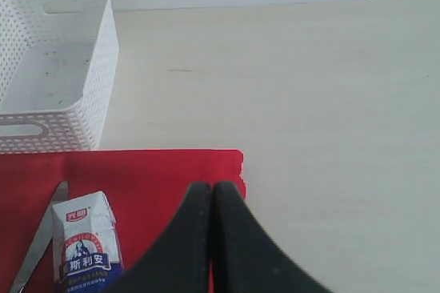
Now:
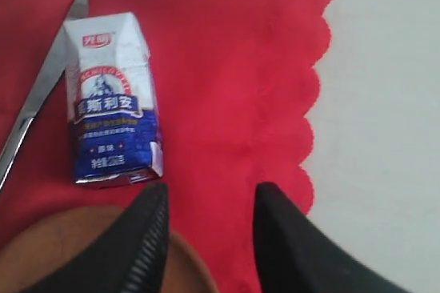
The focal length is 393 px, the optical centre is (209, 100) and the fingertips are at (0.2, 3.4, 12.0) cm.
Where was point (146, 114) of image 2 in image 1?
[113, 267]
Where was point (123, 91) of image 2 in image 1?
[96, 251]
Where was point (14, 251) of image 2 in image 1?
out of view
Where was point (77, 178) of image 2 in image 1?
out of view
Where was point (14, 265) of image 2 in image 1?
out of view
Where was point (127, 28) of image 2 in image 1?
[99, 202]
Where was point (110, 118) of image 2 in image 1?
[87, 273]
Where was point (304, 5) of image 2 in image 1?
[225, 167]
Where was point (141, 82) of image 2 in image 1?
[109, 242]
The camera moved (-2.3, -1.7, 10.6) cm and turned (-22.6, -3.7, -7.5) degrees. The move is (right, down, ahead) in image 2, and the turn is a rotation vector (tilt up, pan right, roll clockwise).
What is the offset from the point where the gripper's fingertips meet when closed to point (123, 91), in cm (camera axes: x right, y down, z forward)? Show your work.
Same point in image 1: (96, 251)
Lens distortion: small, but the parallax is too slight for a reliable depth
Depth by eye ≈ 22.7 cm
Right of the camera = (x - centre x) * depth / focal length = (123 - 209) * 22.7 / 393 = -5.0 cm
Down from the camera = (y - centre y) * depth / focal length = (91 - 100) * 22.7 / 393 = -0.5 cm
From the fingertips = (right, down, depth) - fingertips = (-5.0, -0.5, 22.7) - (0.2, 3.4, 12.0) = (-5.2, -3.9, 10.7) cm
Is that point where the fingertips would close? no
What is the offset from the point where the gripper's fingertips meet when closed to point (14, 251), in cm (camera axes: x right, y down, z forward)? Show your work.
Same point in image 1: out of view, so can't triangulate
Depth by eye ≈ 22.7 cm
Right of the camera = (x - centre x) * depth / focal length = (14 - 209) * 22.7 / 393 = -11.3 cm
Down from the camera = (y - centre y) * depth / focal length = (251 - 100) * 22.7 / 393 = 8.7 cm
From the fingertips = (right, down, depth) - fingertips = (-11.3, 8.7, 22.7) - (0.2, 3.4, 12.0) = (-11.5, 5.3, 10.7) cm
Is that point where the fingertips would close? no
